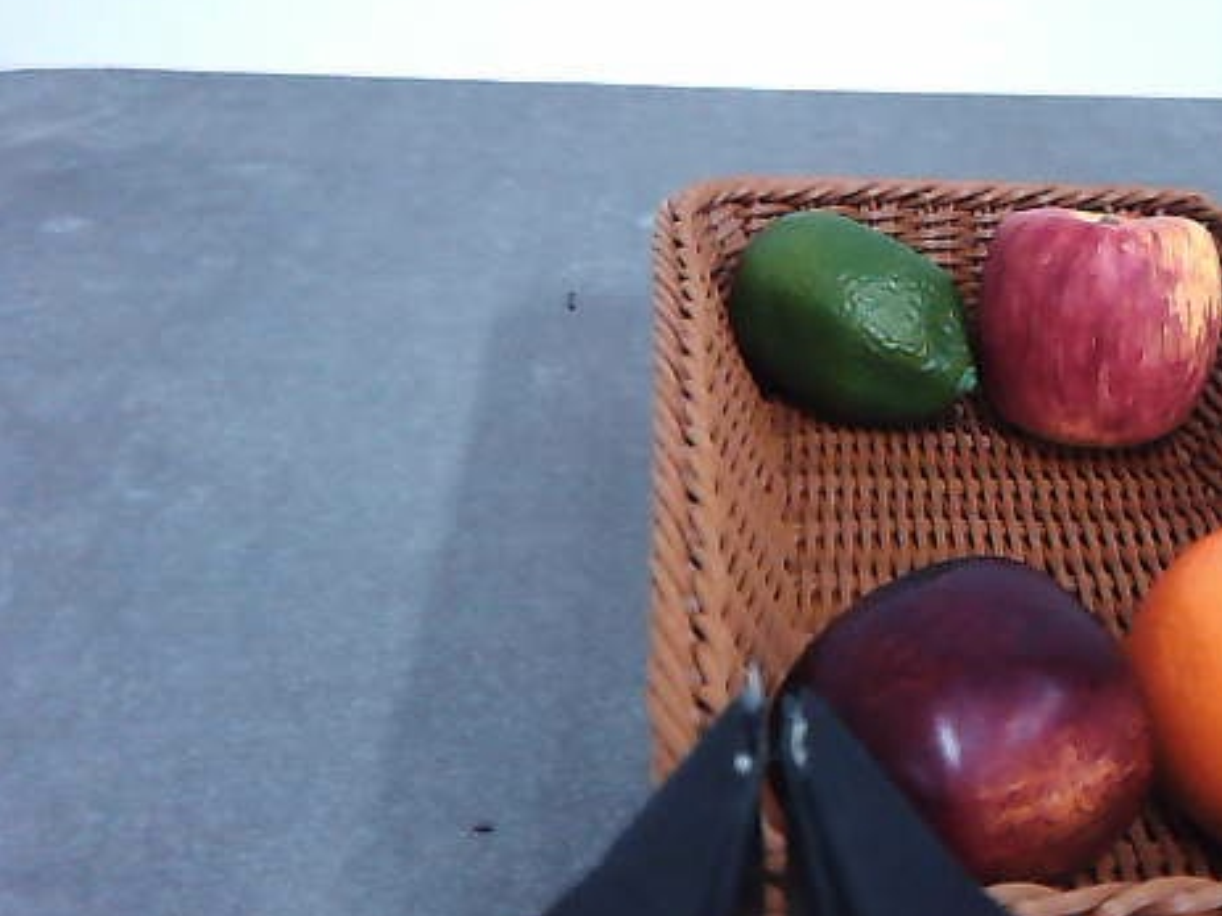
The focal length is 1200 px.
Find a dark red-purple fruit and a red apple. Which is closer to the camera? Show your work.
Dark red-purple fruit: pixel (977, 711), depth ~ 19.9 cm
Red apple: pixel (1096, 326), depth ~ 33.2 cm
Depths: 19.9 < 33.2
Answer: dark red-purple fruit
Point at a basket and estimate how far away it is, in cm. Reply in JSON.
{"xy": [703, 473], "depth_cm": 25.3}
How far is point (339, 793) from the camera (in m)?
0.262
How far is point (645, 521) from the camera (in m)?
0.349
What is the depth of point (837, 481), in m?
0.353
